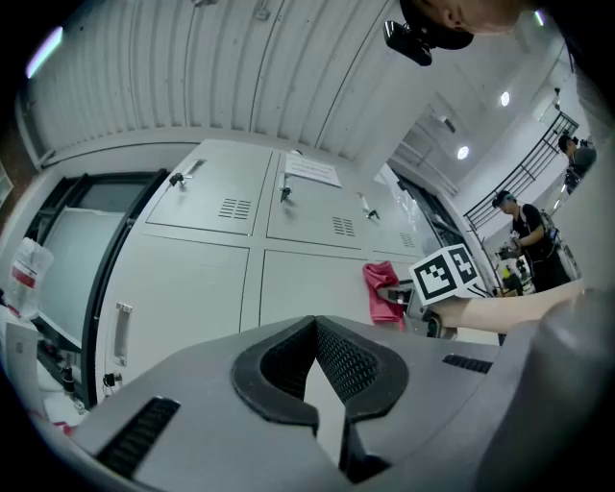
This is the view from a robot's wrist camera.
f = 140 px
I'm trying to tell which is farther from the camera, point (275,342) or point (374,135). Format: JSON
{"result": "point (374,135)"}
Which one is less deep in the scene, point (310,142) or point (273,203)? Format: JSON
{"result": "point (273,203)"}
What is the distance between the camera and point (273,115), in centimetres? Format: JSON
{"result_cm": 112.1}
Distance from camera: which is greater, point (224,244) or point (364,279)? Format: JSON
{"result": "point (364,279)"}
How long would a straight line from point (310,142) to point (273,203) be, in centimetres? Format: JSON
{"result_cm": 145.4}
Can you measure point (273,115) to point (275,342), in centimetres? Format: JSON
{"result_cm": 172.7}
